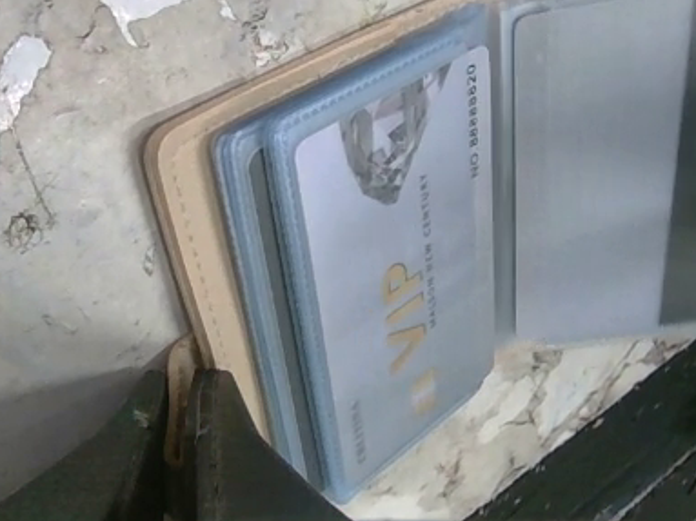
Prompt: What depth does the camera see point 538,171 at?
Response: 7.4 inches, roughly.

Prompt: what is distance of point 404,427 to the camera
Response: Somewhere near 7.4 inches.

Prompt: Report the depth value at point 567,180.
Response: It's roughly 7.5 inches from the lens.

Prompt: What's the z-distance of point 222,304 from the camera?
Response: Looks like 5.7 inches.

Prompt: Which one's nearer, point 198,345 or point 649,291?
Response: The closer one is point 198,345.

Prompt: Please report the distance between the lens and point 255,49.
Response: About 5.4 inches.

